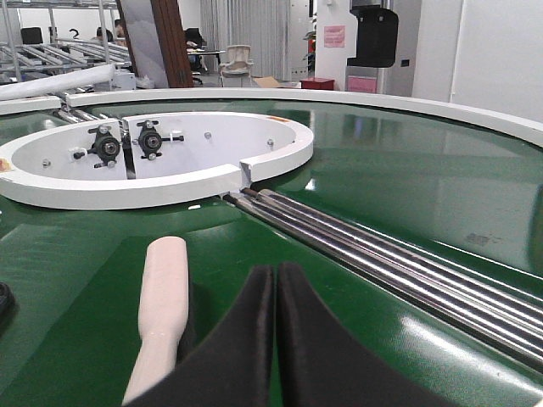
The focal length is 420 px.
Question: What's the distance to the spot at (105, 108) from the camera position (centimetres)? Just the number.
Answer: 150.4

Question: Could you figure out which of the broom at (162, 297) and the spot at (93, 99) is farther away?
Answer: spot at (93, 99)

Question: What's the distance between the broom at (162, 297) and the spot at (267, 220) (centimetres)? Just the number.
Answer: 28.6

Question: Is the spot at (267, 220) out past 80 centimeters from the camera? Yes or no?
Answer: no

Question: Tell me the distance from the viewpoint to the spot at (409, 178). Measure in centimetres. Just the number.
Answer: 75.2

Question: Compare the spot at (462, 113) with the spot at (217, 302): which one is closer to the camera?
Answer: spot at (217, 302)

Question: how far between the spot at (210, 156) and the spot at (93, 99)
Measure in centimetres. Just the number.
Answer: 64.6

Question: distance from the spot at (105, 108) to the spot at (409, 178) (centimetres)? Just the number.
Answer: 115.6

